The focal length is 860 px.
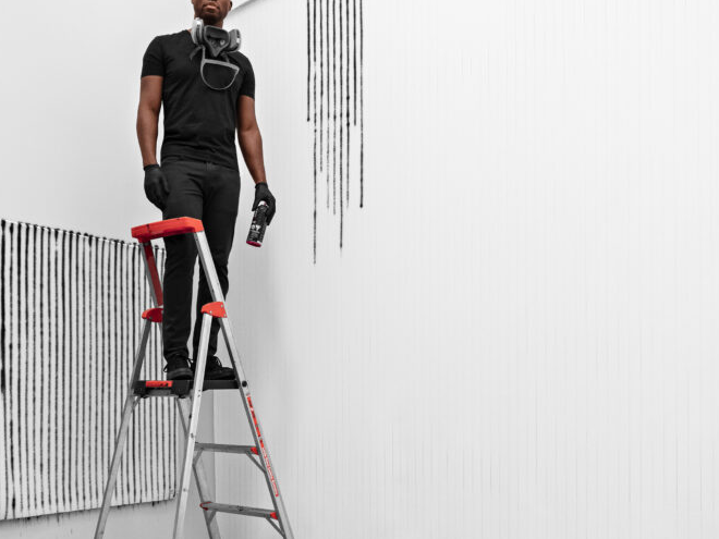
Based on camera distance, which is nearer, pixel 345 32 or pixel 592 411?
pixel 592 411

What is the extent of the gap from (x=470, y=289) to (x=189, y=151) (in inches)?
40.9

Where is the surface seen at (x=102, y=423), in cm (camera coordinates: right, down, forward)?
(-92, 55, 313)

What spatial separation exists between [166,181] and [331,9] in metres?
0.87

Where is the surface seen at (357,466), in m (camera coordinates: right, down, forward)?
(0.00, 0.65, 2.87)

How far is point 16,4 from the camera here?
9.70ft

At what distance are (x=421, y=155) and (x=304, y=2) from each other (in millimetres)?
821

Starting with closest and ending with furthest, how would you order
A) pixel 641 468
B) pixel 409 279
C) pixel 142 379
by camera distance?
pixel 641 468, pixel 409 279, pixel 142 379

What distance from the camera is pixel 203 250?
2674mm

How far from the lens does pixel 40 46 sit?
301 cm

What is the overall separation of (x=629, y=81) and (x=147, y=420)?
2122 millimetres

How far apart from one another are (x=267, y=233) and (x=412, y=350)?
2.66 ft

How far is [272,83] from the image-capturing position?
325 centimetres

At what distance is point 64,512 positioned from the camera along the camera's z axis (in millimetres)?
3006

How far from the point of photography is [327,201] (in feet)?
9.89

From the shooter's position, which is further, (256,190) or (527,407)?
(256,190)

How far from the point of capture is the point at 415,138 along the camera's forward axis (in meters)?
2.77

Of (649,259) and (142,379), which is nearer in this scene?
(649,259)

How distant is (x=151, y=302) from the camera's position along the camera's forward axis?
132 inches

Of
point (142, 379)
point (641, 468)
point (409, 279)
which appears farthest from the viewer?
point (142, 379)

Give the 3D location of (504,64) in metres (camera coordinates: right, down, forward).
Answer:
(0.43, -0.61, 2.55)

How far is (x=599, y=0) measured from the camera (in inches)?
92.3

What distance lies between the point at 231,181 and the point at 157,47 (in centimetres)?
51
